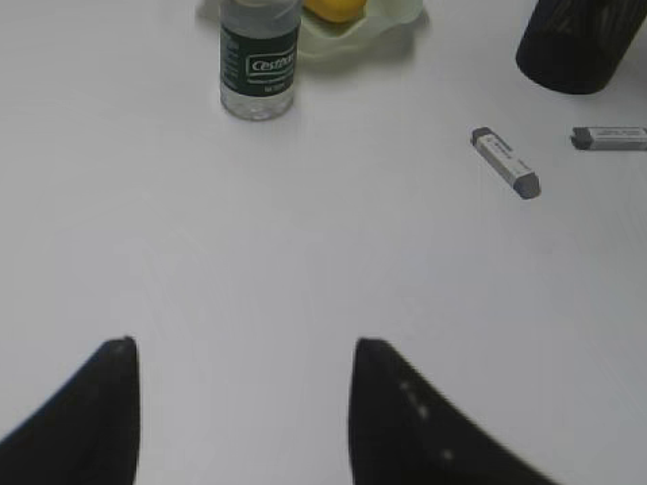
The distance between the camera and the bottle comes out to 18.2 inches.
For the fingers to line up with the bottle, the hand should shift 0.6 inches to the right.
In the eye-in-hand camera, the up/down gap between the gripper's aim and the bottle is 0.7 inches up.
